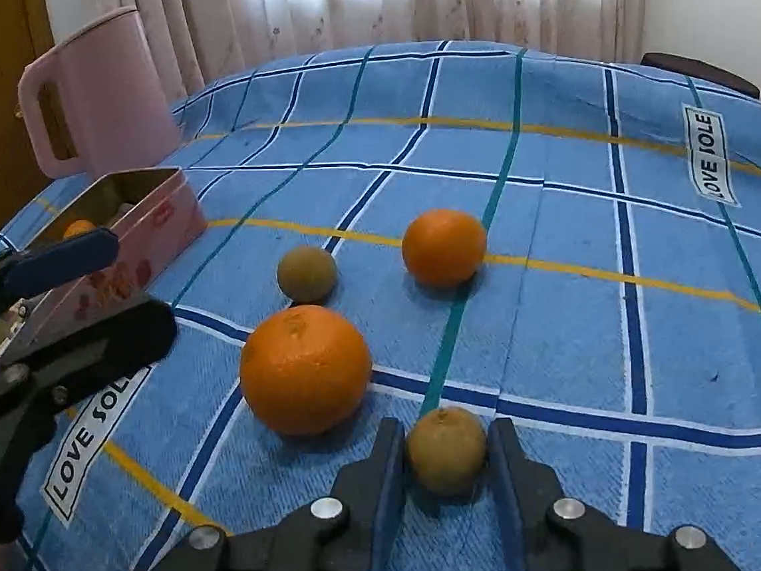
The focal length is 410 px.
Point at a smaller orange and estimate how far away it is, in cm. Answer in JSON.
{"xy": [445, 246], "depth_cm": 16.8}
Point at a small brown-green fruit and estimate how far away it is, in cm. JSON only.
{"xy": [446, 449], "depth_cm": 11.1}
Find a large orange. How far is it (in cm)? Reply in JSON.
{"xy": [305, 369], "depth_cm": 12.1}
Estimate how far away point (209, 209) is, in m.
0.26
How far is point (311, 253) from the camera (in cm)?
17.8
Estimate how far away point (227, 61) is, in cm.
79.7
